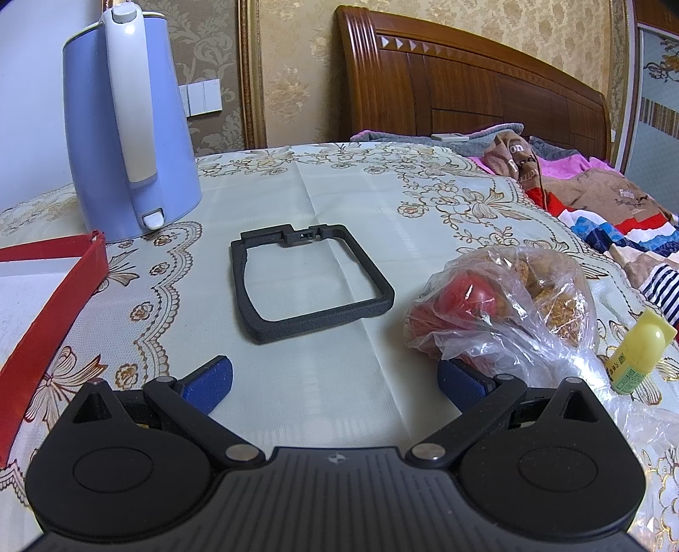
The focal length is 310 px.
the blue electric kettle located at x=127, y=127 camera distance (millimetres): 182
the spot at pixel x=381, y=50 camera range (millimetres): 723
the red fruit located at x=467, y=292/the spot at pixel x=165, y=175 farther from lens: spot at pixel x=165, y=175
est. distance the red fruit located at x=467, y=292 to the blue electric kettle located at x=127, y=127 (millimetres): 253
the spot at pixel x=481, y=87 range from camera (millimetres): 879
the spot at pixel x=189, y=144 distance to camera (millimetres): 297
